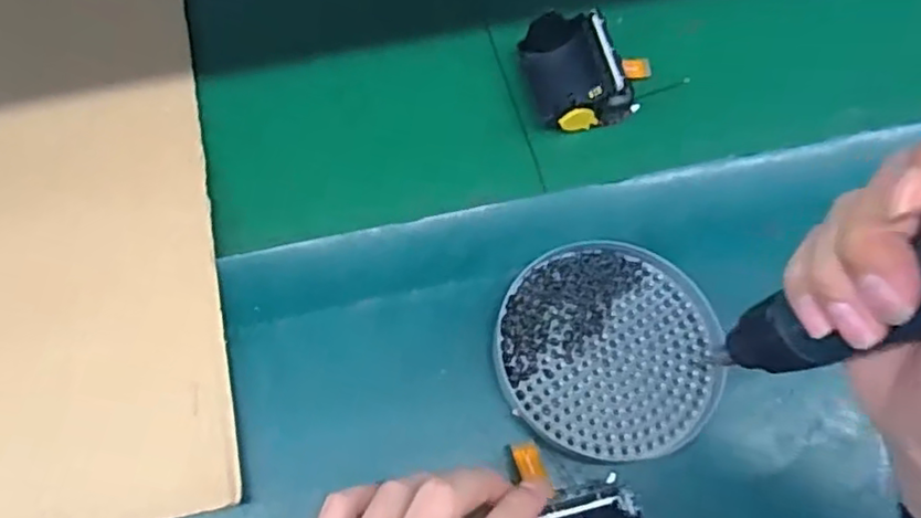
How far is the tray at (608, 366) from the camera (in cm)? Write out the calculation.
Edges: (494, 366), (725, 366)
Real size ≈ 12.3 cm
Size in pixels = 725 − 494 = 231 px
Focal length ≈ 690 px
Depth = focal length × real size ÷ size in pixels = 690 × 12.3 ÷ 231 = 36.7 cm
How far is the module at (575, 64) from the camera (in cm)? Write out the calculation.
Edges: (519, 71), (651, 71)
Real size ≈ 8.4 cm
Size in pixels = 651 − 519 = 132 px
Depth = focal length × real size ÷ size in pixels = 690 × 8.4 ÷ 132 = 43.9 cm
